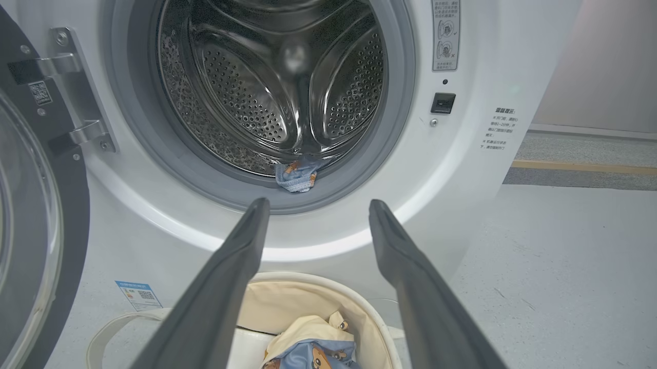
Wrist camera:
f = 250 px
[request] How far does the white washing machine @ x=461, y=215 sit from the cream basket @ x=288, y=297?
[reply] approx. 289 mm
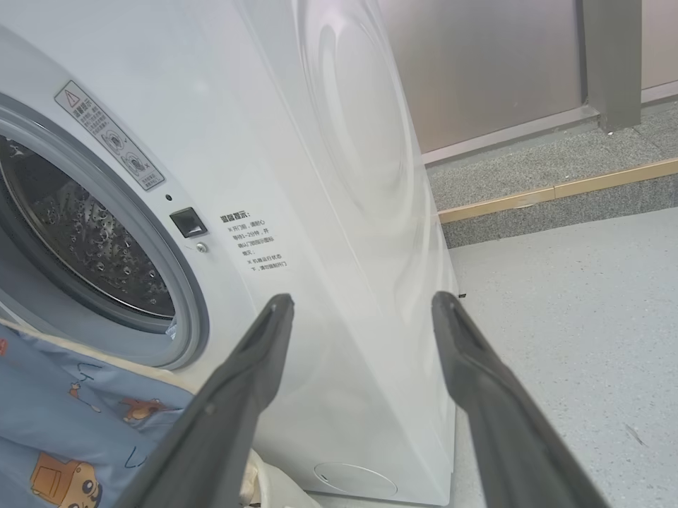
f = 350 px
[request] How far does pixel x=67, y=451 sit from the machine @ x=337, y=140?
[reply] approx. 309 mm
